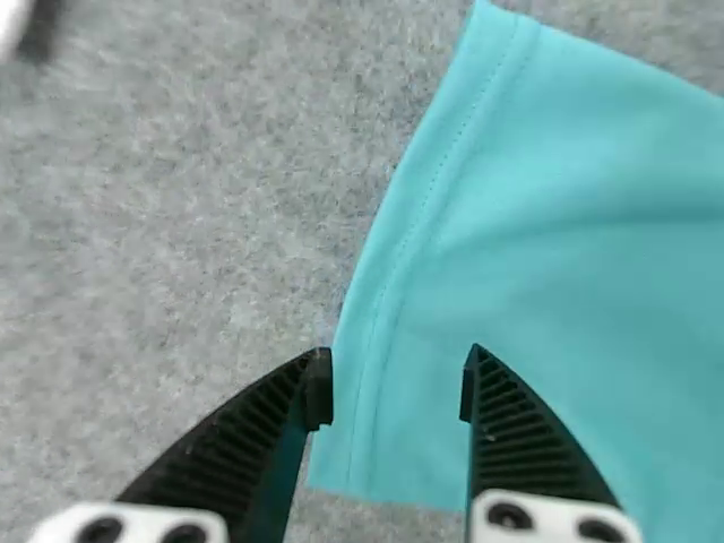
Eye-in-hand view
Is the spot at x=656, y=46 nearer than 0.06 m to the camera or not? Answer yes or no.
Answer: no
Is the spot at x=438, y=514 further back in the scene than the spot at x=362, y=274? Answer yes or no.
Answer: yes
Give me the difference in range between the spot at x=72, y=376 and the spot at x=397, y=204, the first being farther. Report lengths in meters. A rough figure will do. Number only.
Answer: 0.03
